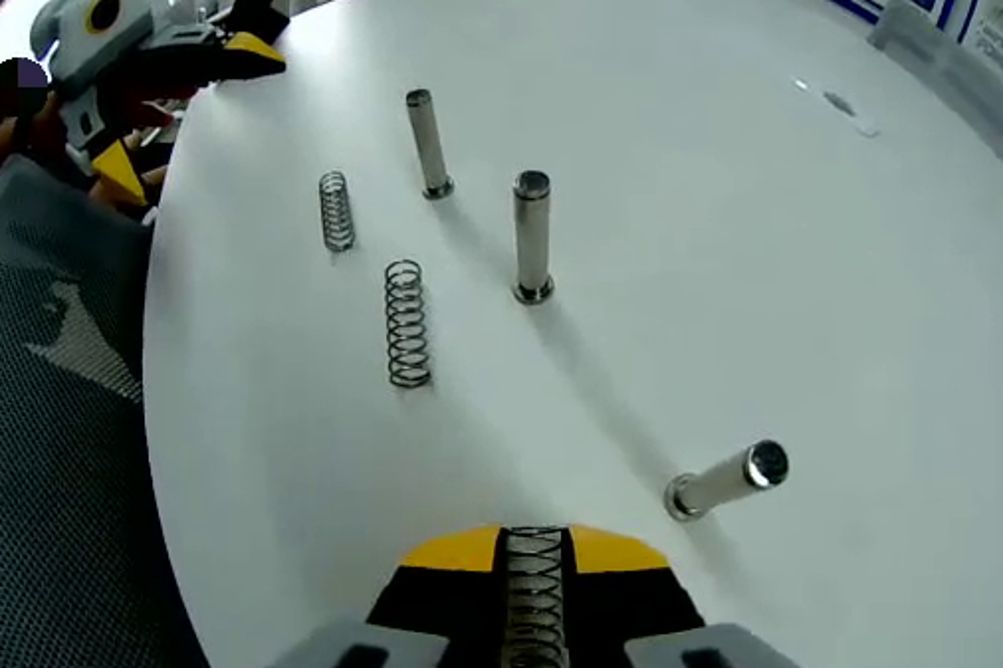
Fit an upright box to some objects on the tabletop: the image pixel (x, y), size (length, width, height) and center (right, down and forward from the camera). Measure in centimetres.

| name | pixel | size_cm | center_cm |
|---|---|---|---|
| silver metal pin | [762, 466] | [1.4, 1.3, 5.9] | [5.9, 4.4, 10.2] |
| silver metal pin | [532, 189] | [1.3, 1.1, 5.9] | [1.1, -3.1, 14.8] |

